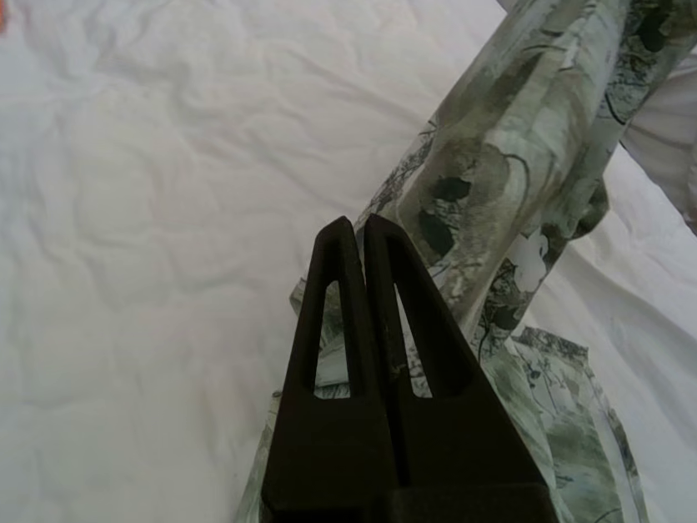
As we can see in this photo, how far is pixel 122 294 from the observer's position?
0.426 metres

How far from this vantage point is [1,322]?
38.7 centimetres

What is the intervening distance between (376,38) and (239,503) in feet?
1.937

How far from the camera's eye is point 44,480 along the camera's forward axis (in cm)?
34.0

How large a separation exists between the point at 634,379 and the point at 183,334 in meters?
0.411

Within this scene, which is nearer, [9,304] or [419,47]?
[9,304]

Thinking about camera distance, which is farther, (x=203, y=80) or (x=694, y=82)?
(x=694, y=82)

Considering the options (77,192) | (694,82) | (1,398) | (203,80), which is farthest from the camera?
(694,82)

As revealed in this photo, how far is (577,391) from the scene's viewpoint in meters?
0.486

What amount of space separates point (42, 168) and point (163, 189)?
0.359ft

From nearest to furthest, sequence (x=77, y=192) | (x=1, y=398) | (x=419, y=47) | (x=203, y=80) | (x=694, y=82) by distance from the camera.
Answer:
(x=1, y=398), (x=77, y=192), (x=203, y=80), (x=419, y=47), (x=694, y=82)

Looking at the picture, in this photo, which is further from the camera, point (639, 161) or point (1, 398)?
point (639, 161)

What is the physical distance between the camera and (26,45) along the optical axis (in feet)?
1.815

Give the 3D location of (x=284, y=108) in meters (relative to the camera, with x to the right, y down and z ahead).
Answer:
(-0.073, -0.173, 0.609)

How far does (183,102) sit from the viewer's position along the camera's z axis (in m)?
0.572

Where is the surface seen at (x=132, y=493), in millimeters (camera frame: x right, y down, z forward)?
(-144, 154, 350)

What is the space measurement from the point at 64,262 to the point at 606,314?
50.5 cm

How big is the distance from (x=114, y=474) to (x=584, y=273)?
47.4cm

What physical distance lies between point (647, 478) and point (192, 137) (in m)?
0.520

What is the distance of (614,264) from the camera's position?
592 mm

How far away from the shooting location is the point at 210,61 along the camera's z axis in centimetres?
61.8

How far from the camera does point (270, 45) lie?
66.1 centimetres

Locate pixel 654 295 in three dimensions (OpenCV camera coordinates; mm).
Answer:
(317, 35, 583)
